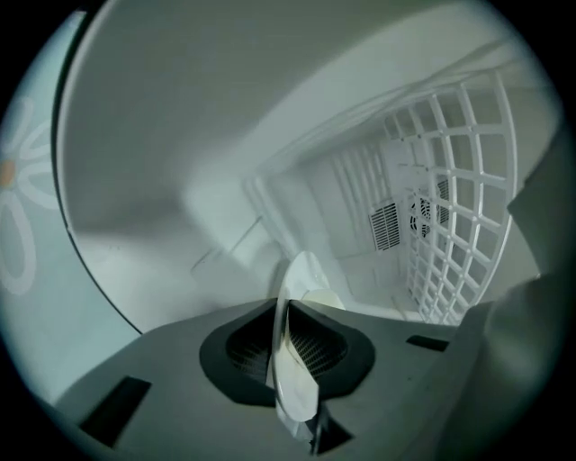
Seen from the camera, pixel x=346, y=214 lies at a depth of 210 millimetres.
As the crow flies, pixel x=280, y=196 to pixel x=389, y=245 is 221 millimetres.
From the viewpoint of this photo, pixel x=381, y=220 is 206 millimetres away.
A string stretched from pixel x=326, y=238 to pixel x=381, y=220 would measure 101 millimetres.
